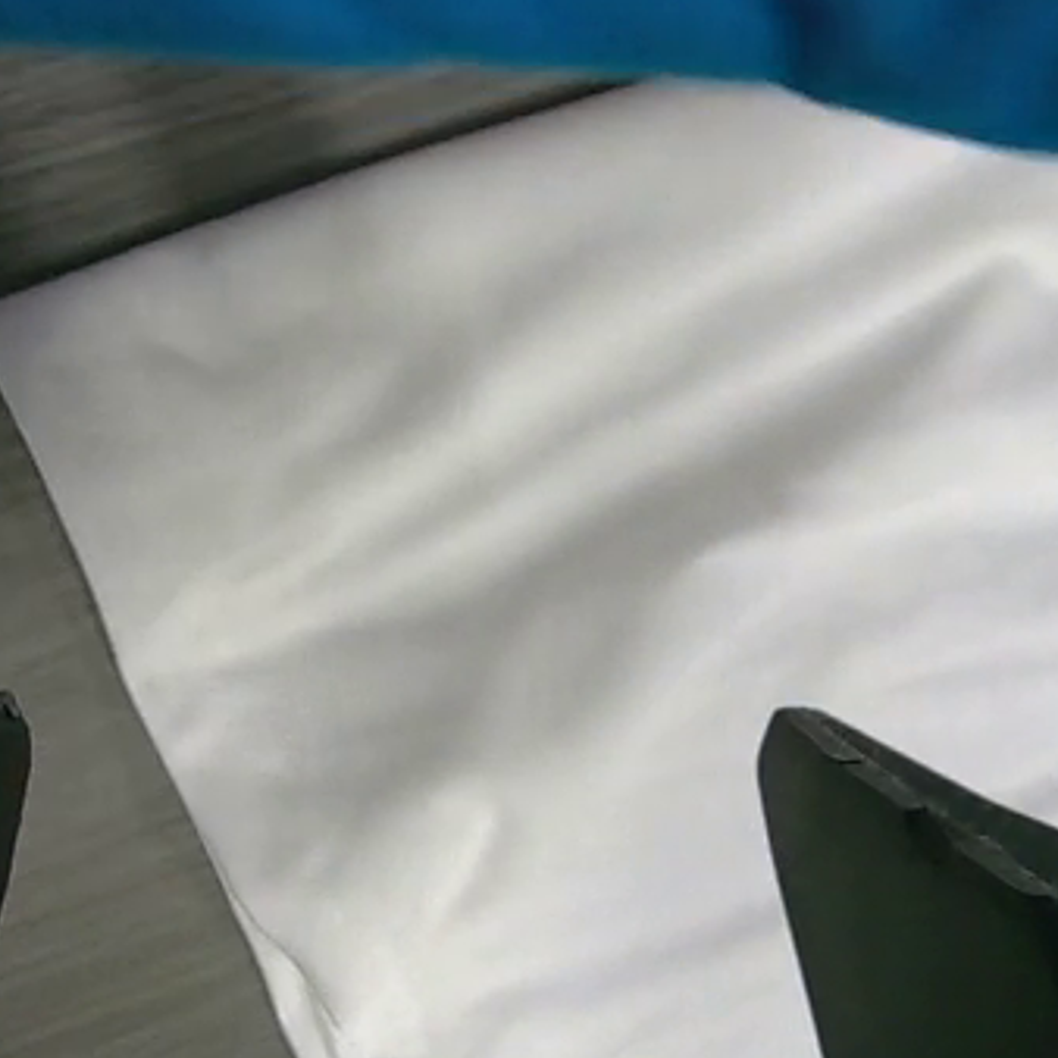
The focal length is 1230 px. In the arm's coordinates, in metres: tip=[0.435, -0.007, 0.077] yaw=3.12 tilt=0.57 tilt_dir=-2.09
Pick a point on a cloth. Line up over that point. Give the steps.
Cloth: at (564, 442)
Going straight down, the gripper lands at: (292, 539)
Offset right in the image: about 0.049 m
Offset up in the image: about 0.013 m
Image right, in the arm's axes = (cos(yaw), sin(yaw)) = (cos(3.12), sin(3.12)) = (-1.000, 0.022)
Image up, in the arm's axes = (-sin(yaw), cos(yaw)) = (-0.022, -1.000)
Move = offset right * image right + offset up * image up = 0.049 * (-1.000, 0.022) + 0.013 * (-0.022, -1.000) = (-0.049, -0.012) m
Goal = tip + move = (0.435, -0.007) + (-0.049, -0.012) = (0.386, -0.019) m
Distance to move = sqrt((-0.049)^2 + (-0.012)^2) = 0.050 m
Lined up before moving (within 0.02 m)? 0.050 >= 0.02, so no
